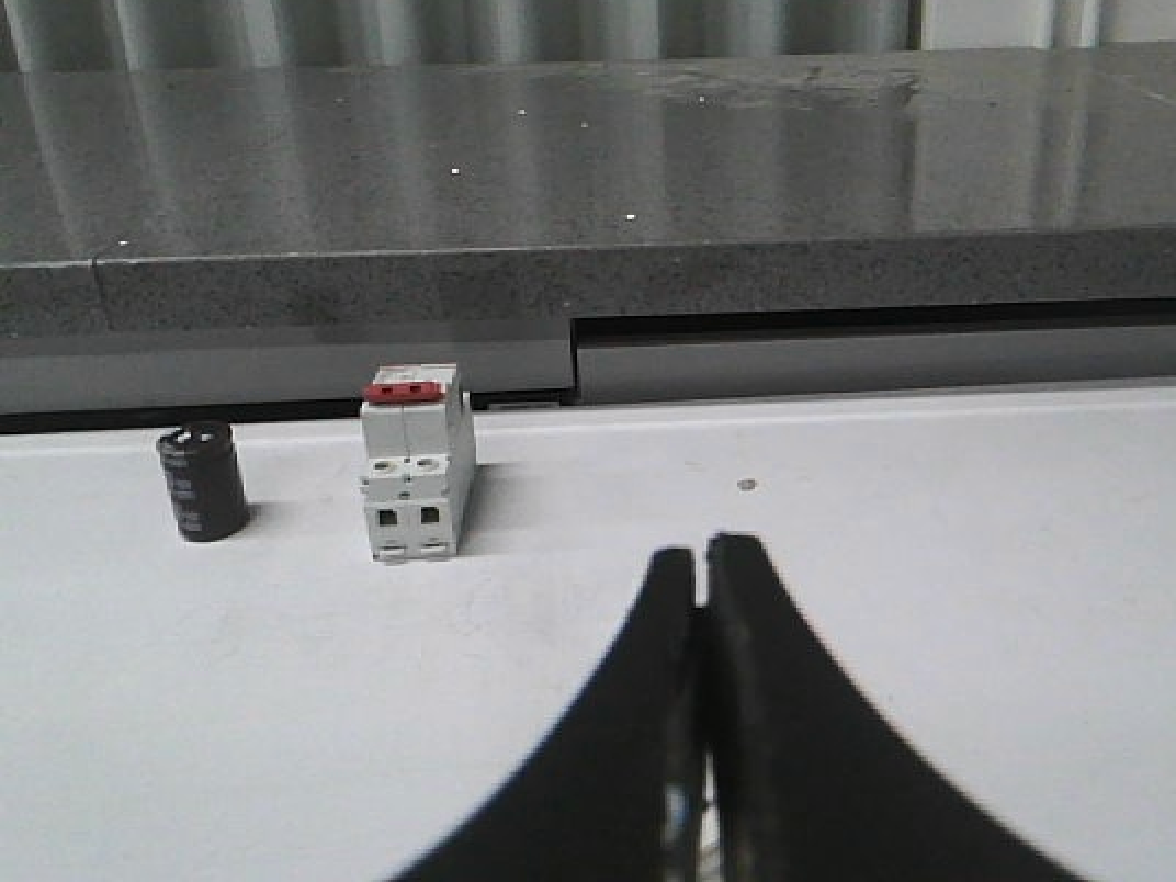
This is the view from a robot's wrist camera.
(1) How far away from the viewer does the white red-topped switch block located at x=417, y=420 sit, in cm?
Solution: 45.2 cm.
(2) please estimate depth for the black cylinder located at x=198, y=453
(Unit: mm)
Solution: 463 mm.
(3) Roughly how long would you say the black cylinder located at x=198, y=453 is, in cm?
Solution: 5.2 cm.
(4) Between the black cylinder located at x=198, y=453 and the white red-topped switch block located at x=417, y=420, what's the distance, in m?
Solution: 0.098 m.
